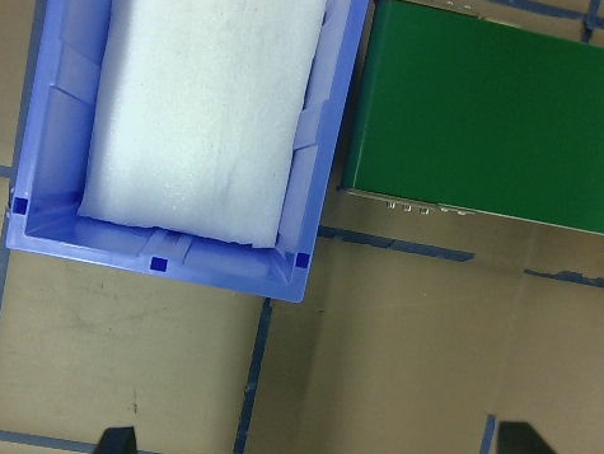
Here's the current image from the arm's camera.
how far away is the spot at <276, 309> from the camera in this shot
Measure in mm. 547 millimetres
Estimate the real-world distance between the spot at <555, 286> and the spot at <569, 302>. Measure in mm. 22 millimetres
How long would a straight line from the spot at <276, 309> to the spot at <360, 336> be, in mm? 84 millimetres
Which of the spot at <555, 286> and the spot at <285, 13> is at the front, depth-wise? The spot at <285, 13>
